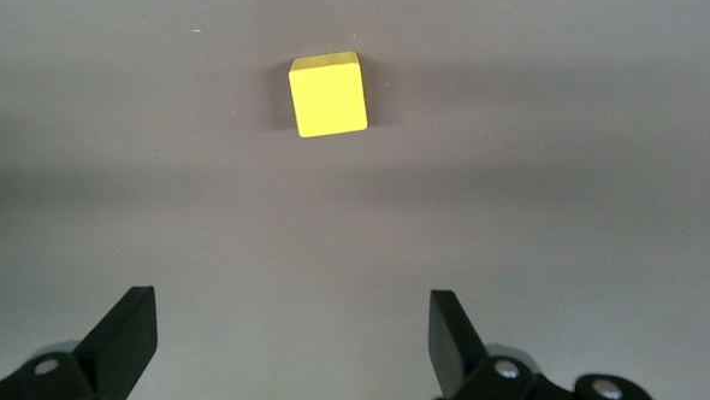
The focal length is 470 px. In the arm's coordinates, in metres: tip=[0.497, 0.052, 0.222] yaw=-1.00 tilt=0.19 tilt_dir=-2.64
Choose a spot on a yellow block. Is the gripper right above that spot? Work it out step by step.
Yellow block: at (326, 82)
Spot straight below the gripper: (313, 140)
Offset right in the picture ≈ 0.010 m
Offset up in the picture ≈ 0.043 m
Picture right, in the arm's axes = (cos(yaw), sin(yaw)) = (cos(-1.00), sin(-1.00)) = (0.540, -0.841)
Picture up, in the arm's axes = (-sin(yaw), cos(yaw)) = (0.841, 0.540)
Move = offset right × picture right + offset up × picture up = 0.010 × (0.540, -0.841) + 0.043 × (0.841, 0.540) = (0.042, 0.015) m
New position = tip + move = (0.497, 0.052) + (0.042, 0.015) = (0.539, 0.067) m
Length of the move = √(0.042² + 0.015²) = 0.045 m
Lined up (within 0.02 m)? 0.045 ≥ 0.02, so no
